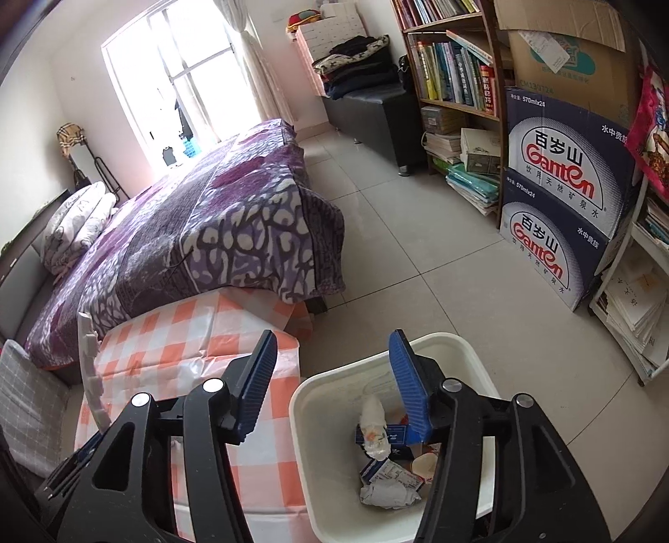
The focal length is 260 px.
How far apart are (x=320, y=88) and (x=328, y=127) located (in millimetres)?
499

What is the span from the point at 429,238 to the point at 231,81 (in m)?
2.282

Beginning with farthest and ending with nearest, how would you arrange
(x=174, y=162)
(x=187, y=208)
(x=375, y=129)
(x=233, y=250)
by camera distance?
(x=174, y=162)
(x=375, y=129)
(x=187, y=208)
(x=233, y=250)

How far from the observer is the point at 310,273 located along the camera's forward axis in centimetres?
51.6

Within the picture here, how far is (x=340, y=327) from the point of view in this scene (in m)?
0.652

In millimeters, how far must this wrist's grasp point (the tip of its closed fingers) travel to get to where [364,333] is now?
508

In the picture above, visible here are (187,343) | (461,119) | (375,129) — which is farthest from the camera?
(375,129)

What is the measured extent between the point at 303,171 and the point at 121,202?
257.0 centimetres

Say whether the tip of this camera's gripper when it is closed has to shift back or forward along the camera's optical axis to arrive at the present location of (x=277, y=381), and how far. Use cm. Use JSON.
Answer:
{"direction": "forward", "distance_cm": 17.2}

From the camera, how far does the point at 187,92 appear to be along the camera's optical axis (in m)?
1.672

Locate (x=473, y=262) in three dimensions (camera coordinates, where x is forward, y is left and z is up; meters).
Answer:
(0.665, -0.398, 0.029)

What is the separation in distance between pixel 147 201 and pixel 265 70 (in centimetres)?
151.4

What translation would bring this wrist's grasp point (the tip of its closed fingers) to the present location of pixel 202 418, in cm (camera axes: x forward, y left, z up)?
(-7.0, 4.0, -0.6)

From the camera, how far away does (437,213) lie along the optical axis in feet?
2.830

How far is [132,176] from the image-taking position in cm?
189.6

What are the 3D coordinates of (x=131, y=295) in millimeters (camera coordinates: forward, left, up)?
(494, 507, -56)

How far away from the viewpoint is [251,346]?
0.373m

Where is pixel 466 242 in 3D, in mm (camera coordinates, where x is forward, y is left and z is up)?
(725, -409, 96)

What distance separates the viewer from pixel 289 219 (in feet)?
1.583

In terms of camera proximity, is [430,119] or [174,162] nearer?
[430,119]

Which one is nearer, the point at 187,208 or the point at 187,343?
the point at 187,343

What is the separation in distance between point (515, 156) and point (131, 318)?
3.604ft

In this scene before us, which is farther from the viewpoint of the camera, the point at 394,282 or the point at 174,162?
the point at 174,162

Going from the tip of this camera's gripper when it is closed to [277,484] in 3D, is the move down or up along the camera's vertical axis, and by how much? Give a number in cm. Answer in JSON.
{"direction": "down", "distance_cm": 19.2}

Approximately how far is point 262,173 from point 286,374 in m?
0.493

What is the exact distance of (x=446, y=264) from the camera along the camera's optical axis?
69.0 cm

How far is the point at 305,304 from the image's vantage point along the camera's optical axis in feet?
2.014
